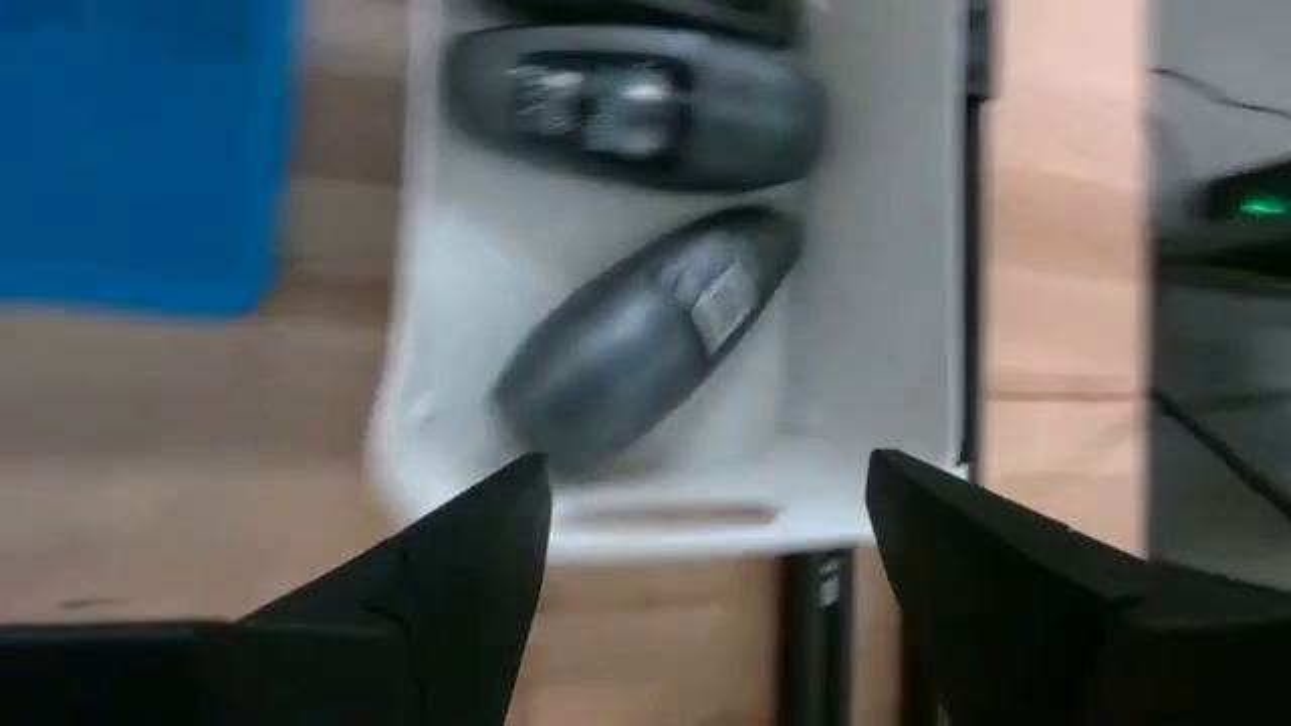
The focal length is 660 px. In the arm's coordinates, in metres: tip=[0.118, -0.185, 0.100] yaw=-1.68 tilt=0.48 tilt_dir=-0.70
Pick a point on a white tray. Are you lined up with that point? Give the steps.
White tray: at (666, 485)
Spot straight below the gripper: (615, 438)
Gap right in the picture ≈ 0.022 m
Gap up in the picture ≈ -0.018 m
Picture right, in the arm's axes = (cos(yaw), sin(yaw)) = (cos(-1.68), sin(-1.68)) = (-0.109, -0.994)
Picture up, in the arm's axes = (-sin(yaw), cos(yaw)) = (0.994, -0.109)
Move = gap right · picture right + gap up · picture up = 0.022 · (-0.109, -0.994) + (-0.018) · (0.994, -0.109) = (-0.020, -0.020) m
Target = tip + move = (0.118, -0.185) + (-0.020, -0.020) = (0.098, -0.205) m
Length of the move = √((-0.020)² + (-0.020)²) = 0.028 m
Lined up (within 0.02 m)? 0.028 ≥ 0.02, so no
